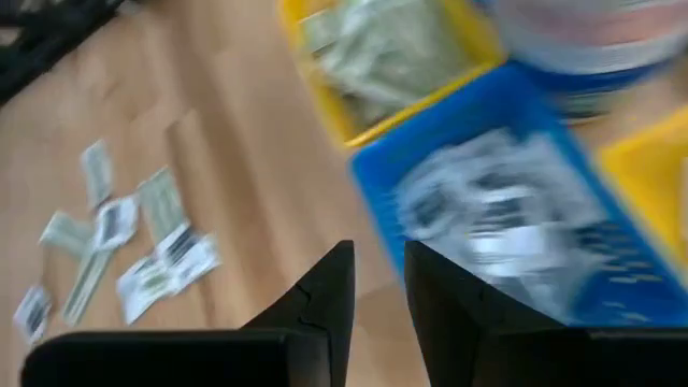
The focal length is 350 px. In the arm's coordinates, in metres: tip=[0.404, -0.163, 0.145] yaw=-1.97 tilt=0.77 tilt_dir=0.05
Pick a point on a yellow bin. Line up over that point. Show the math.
Yellow bin: pixel (476, 38)
Spot straight below the gripper: (449, 282)
Gap right in the picture ≈ 0.038 m
Gap up in the picture ≈ 0.146 m
Picture right, in the arm's axes = (cos(yaw), sin(yaw)) = (cos(-1.97), sin(-1.97)) = (-0.389, -0.921)
Picture up, in the arm's axes = (-sin(yaw), cos(yaw)) = (0.921, -0.389)
Move = gap right × picture right + gap up × picture up = 0.038 × (-0.389, -0.921) + 0.146 × (0.921, -0.389) = (0.120, -0.092) m
Target = tip + move = (0.404, -0.163) + (0.120, -0.092) = (0.524, -0.255) m
Distance to move = √(0.120² + (-0.092)²) = 0.151 m
Lined up to begin with (within 0.02 m)? 0.151 ≥ 0.02, so no
